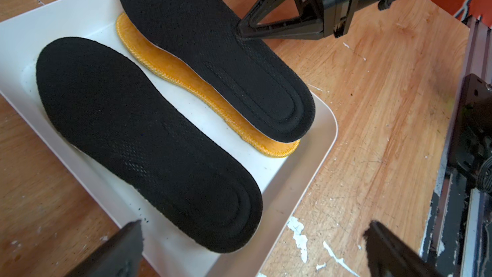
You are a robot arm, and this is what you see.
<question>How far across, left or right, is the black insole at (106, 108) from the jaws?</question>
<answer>122 mm to the left</answer>
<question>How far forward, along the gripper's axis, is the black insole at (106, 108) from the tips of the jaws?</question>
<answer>106 mm</answer>
